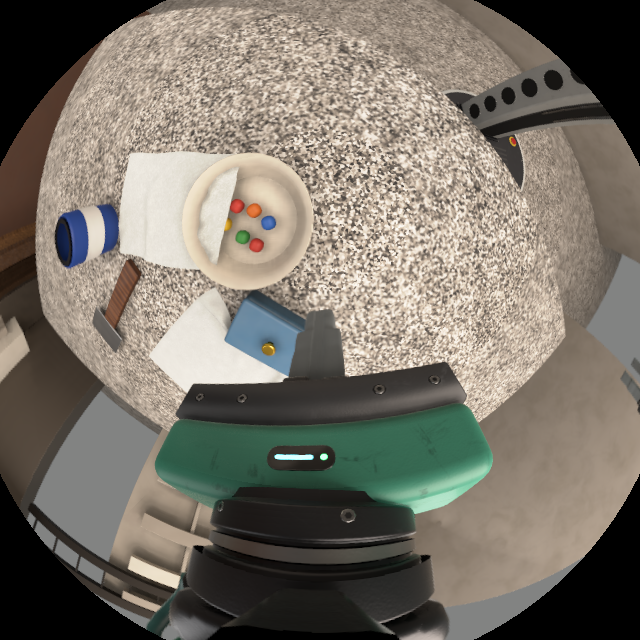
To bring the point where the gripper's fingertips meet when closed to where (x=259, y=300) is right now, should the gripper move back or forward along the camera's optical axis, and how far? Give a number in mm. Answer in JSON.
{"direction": "forward", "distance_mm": 169}

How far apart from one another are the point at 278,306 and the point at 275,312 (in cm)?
2.0

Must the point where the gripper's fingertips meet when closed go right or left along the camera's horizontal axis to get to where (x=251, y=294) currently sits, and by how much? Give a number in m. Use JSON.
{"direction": "left", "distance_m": 0.112}

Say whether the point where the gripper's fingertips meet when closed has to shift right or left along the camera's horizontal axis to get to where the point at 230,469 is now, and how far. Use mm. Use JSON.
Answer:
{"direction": "left", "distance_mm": 27}

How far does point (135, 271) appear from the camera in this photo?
32.4 centimetres

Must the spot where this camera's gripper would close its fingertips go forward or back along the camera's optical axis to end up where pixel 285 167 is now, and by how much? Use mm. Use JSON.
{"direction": "forward", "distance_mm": 57}

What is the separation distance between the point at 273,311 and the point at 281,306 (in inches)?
1.06

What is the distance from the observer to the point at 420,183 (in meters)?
0.263

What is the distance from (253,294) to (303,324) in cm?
9.8

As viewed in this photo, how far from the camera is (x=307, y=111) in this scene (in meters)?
0.213

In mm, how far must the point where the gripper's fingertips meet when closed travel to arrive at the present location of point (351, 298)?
210

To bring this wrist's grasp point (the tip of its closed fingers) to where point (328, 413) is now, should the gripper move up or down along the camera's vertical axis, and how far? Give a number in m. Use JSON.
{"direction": "down", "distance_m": 0.029}

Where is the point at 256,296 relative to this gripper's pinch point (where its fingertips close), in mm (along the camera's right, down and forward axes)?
(-105, -39, 172)

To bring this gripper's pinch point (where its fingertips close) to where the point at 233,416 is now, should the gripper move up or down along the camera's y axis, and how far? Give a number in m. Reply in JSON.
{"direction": "down", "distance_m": 0.033}

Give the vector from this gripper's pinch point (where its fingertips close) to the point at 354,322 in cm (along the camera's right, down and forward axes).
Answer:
(6.2, 0.4, 22.2)

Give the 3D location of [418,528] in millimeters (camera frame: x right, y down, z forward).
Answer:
(769, 1628, 968)

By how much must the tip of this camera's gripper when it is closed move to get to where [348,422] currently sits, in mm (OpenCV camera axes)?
(8, 31, -104)

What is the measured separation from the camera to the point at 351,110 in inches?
8.25

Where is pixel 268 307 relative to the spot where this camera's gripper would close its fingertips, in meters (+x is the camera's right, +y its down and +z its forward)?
(-0.084, -0.021, 0.172)

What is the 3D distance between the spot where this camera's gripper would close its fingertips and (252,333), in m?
0.210
